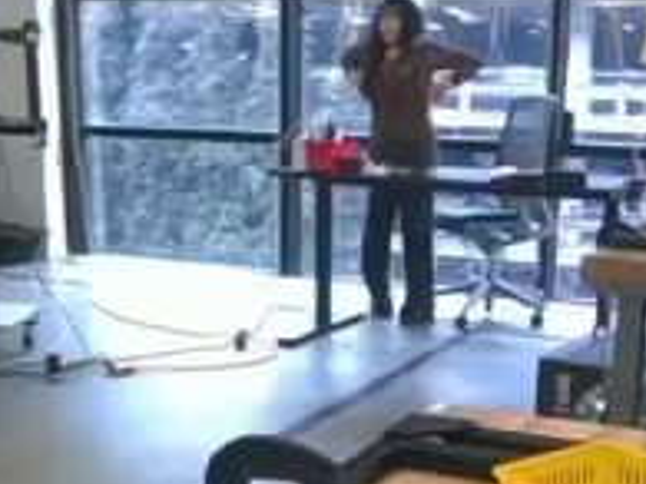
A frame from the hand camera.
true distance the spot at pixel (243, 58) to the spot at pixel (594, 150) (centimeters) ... 175
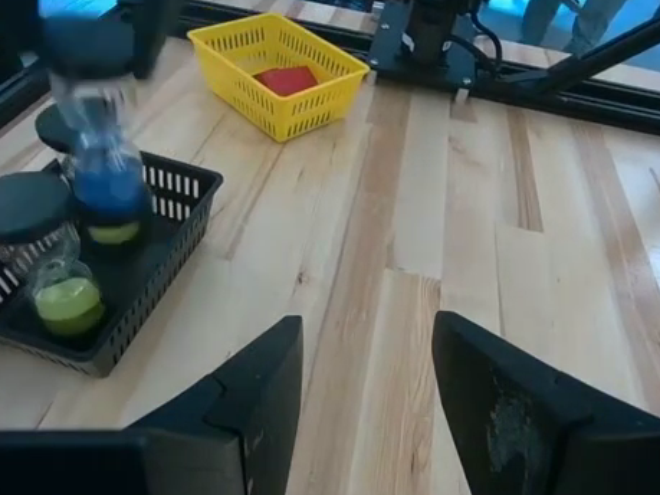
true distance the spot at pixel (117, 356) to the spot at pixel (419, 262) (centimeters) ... 22
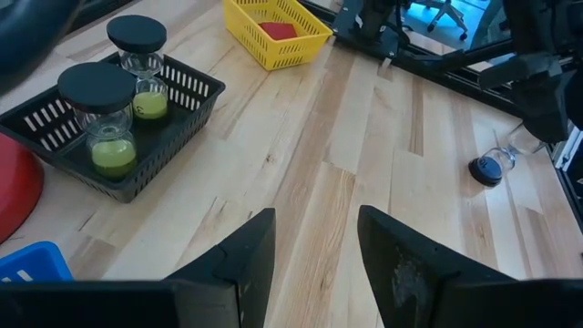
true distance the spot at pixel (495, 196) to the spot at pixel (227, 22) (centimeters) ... 46
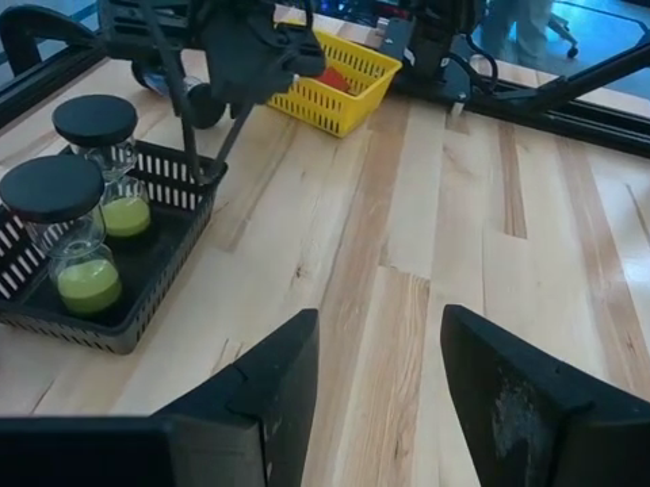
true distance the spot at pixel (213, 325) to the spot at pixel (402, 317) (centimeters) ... 13
